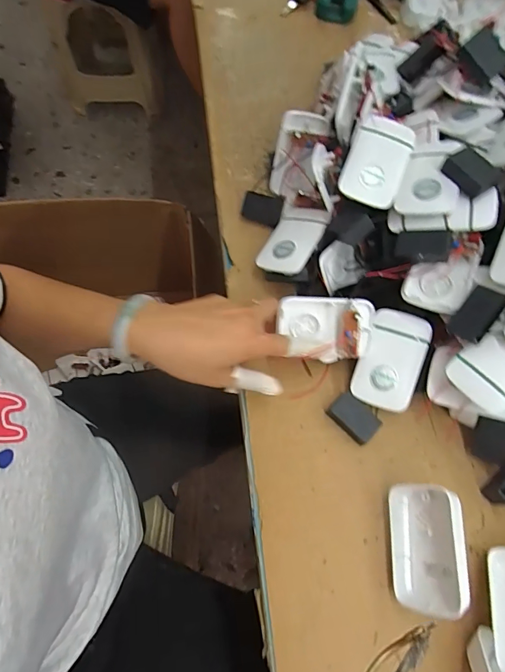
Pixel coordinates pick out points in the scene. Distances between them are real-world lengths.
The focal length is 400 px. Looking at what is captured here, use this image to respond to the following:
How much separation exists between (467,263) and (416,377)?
0.409 ft

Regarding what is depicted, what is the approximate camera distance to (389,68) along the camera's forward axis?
0.515 meters

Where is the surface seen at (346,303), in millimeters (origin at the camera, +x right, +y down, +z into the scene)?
(92, -32, 398)

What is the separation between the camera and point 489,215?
1.258ft

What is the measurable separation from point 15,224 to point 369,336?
36.38 inches

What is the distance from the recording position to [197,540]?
3.414 feet

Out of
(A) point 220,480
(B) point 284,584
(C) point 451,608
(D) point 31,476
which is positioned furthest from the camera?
(A) point 220,480

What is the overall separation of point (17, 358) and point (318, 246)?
30.8cm

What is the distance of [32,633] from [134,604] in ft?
1.010

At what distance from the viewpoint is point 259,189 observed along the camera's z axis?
0.506m

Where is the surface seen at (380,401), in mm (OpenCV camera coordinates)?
(128, 65, 404)

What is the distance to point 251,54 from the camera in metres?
0.623

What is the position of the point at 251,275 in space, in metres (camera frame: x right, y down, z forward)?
(-0.002, -0.071, 0.473)

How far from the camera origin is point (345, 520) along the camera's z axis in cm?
37.4

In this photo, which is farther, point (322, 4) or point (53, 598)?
point (322, 4)

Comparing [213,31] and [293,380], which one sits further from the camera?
[213,31]

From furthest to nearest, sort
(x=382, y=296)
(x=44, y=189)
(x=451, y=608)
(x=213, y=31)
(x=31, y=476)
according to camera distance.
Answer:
(x=44, y=189) > (x=213, y=31) > (x=382, y=296) > (x=451, y=608) > (x=31, y=476)

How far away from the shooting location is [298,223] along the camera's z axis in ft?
1.540

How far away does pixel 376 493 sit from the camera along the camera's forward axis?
38.3 cm

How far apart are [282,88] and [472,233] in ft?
1.199

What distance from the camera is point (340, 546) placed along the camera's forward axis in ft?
1.197

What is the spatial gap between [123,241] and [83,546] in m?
0.806

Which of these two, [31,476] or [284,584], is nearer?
[31,476]
